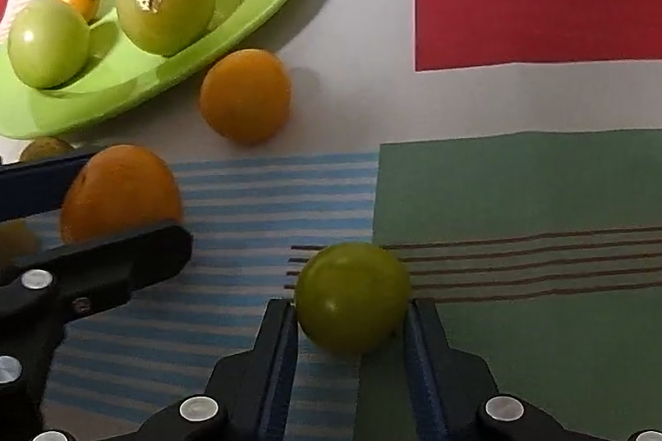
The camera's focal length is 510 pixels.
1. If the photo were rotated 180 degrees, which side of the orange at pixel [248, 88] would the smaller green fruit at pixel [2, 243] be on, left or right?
Right.
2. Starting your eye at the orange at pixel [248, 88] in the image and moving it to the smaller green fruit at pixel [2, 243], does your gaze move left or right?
Left.
